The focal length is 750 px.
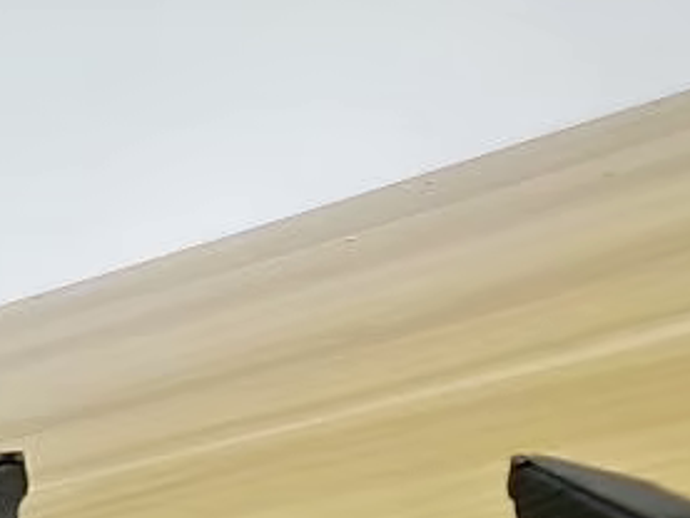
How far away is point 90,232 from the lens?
0.65 metres

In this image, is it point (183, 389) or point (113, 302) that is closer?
point (183, 389)

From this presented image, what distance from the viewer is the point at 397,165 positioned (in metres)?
0.66

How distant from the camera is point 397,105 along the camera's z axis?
2.117 ft

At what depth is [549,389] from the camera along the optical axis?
0.872 ft

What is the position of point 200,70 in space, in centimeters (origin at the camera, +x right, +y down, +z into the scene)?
(-11.7, -14.8, 62.6)

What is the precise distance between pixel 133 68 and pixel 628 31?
383 millimetres

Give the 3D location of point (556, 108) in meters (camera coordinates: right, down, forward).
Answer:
(0.165, -0.115, 0.655)

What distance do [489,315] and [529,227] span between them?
12.8cm

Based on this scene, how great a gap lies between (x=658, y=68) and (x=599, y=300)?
38.5 centimetres

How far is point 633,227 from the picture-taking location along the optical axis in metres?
0.40

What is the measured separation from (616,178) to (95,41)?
399 millimetres

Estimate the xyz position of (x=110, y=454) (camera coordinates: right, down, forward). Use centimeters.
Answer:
(-10.0, 8.3, 30.4)

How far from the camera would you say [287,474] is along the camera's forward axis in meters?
0.25

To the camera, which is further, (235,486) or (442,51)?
(442,51)

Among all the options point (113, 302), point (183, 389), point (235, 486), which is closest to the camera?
point (235, 486)

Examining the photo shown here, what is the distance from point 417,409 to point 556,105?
1.443ft

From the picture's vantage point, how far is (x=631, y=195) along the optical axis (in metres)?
0.46

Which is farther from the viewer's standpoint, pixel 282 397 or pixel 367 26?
pixel 367 26

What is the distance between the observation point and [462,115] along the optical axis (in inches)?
25.62

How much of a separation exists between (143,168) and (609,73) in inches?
14.85

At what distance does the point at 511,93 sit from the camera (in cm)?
65.0

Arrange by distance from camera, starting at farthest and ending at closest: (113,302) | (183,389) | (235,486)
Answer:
1. (113,302)
2. (183,389)
3. (235,486)
